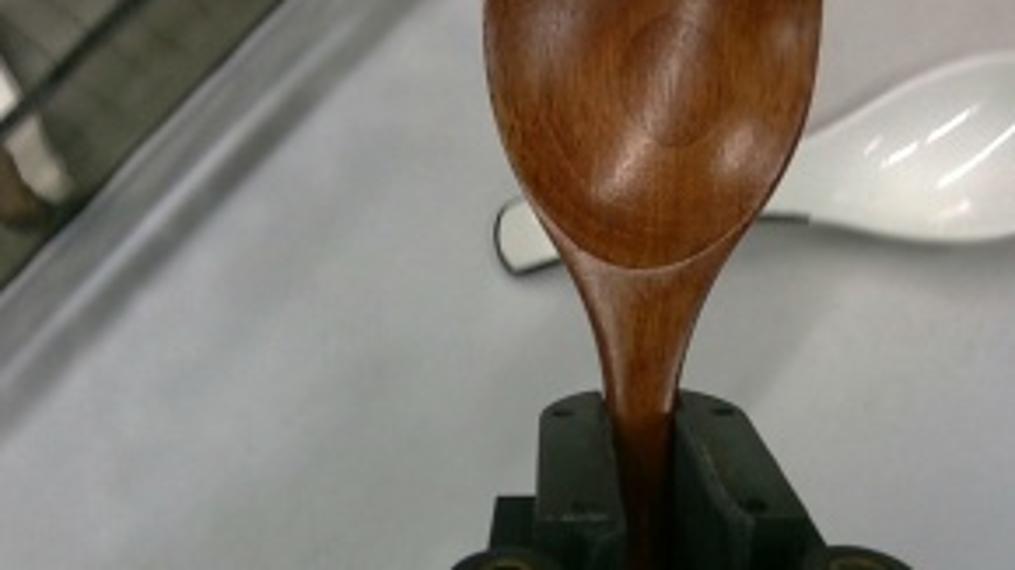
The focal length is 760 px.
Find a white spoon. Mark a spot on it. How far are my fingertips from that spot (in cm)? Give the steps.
Where the fingertips would meet: pixel (638, 453), depth ≈ 11.4 cm
White spoon: pixel (967, 155), depth ≈ 18.0 cm
Forward = object depth - fingertip depth = 18.0 - 11.4 = 6.6 cm
Right of the fingertips ≈ 8.5 cm
Down from the fingertips ≈ -6.7 cm
Distance = √(forward² + right² + down²) = √(6.6² + 8.5² + (-6.7)²) = 12.7 cm
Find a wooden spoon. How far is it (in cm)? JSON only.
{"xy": [652, 75], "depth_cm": 7.9}
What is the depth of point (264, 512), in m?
0.159
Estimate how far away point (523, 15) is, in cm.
8.0
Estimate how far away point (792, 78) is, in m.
0.080
